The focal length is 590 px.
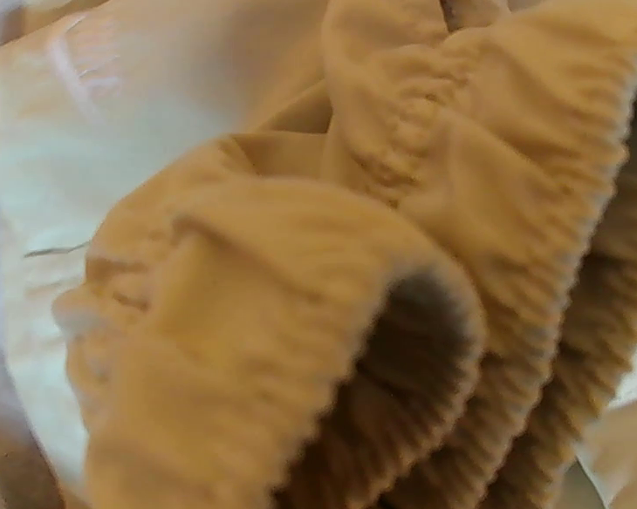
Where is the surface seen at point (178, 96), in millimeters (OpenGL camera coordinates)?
(-37, 42, -148)

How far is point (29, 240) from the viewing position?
170mm

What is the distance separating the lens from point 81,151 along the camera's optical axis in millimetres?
155

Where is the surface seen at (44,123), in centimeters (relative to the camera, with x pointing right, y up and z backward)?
(-7.8, 3.8, -15.2)

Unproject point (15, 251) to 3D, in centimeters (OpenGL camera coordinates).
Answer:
(-9.9, 0.1, -17.3)

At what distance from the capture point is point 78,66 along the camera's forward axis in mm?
146

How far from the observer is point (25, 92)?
150 mm

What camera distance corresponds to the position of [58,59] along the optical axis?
14.7 centimetres

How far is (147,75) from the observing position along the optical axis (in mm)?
146

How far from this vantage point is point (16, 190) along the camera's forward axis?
0.162 metres

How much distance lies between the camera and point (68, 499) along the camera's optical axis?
7.48 inches

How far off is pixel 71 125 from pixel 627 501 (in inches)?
8.12

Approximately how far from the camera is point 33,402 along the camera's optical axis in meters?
0.179
